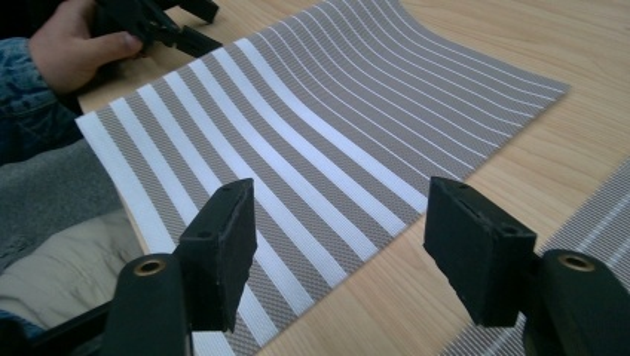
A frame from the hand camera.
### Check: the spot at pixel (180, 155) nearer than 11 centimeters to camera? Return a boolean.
False

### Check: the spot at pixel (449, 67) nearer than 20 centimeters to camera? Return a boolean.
False

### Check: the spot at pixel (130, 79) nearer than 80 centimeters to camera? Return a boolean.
True

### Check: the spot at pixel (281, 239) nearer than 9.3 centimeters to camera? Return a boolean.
False

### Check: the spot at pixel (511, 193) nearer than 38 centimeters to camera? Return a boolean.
True

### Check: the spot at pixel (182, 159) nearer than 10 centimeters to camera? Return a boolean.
False

